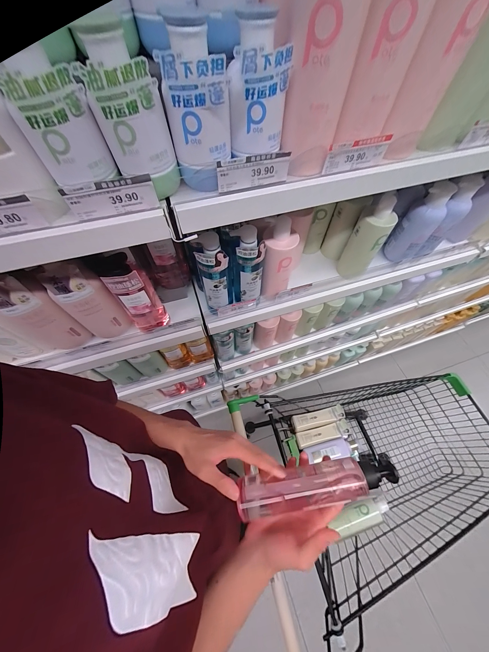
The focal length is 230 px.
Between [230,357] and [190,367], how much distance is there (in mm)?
148

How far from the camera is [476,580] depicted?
43.09 inches

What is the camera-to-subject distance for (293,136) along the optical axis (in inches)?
11.63

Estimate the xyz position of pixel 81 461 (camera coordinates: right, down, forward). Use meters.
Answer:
(-0.173, 0.144, 0.242)

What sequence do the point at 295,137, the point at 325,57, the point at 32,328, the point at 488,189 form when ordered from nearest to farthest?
the point at 325,57
the point at 295,137
the point at 32,328
the point at 488,189

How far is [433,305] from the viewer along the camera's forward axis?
126.2cm

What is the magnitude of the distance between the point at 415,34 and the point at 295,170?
0.170m

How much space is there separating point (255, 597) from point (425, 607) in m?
1.536

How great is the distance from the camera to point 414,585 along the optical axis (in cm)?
114.5

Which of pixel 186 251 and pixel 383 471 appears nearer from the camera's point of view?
pixel 383 471

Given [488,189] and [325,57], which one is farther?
[488,189]

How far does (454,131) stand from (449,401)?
35.76 inches

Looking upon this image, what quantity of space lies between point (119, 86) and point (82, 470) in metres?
0.372

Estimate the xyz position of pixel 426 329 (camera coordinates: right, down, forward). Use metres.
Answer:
(1.119, 0.020, 1.406)

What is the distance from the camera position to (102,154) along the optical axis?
0.255 meters

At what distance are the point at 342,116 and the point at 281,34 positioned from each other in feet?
0.353

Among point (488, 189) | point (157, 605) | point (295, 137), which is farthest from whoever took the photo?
point (488, 189)

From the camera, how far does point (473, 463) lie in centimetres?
82.2

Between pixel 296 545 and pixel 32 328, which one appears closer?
pixel 296 545

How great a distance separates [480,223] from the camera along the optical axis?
2.260 ft

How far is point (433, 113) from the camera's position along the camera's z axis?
0.329m

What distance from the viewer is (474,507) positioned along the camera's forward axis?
0.668 m

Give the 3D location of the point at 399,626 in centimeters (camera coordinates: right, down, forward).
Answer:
(73.2, 142.1, 108.0)
